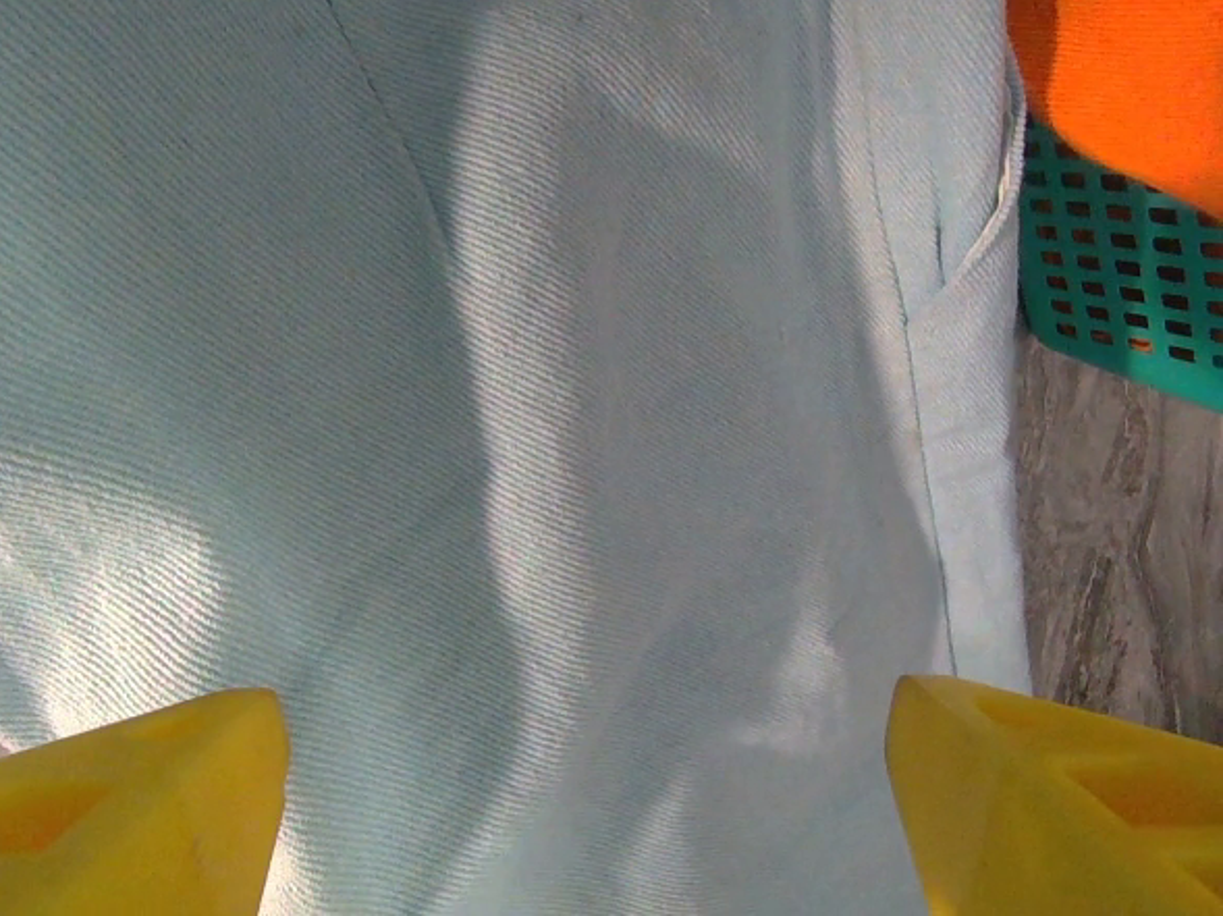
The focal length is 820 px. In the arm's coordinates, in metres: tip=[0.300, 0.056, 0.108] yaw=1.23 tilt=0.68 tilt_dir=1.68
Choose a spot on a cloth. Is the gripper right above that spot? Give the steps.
Cloth: at (459, 333)
Going straight down, the gripper lands at: (375, 575)
Error right in the picture ≈ 0.017 m
Error up in the picture ≈ 0.041 m
Picture right, in the arm's axes = (cos(yaw), sin(yaw)) = (cos(1.23), sin(1.23)) = (0.334, 0.942)
Picture up, in the arm's axes = (-sin(yaw), cos(yaw)) = (-0.942, 0.334)
Move = error right * picture right + error up * picture up = 0.017 * (0.334, 0.942) + 0.041 * (-0.942, 0.334) = (-0.033, 0.030) m
Target = tip + move = (0.300, 0.056) + (-0.033, 0.030) = (0.267, 0.086) m
Length of the move = sqrt((-0.033)^2 + 0.030^2) = 0.045 m
Lined up (within 0.02 m)? 0.045 >= 0.02, so no
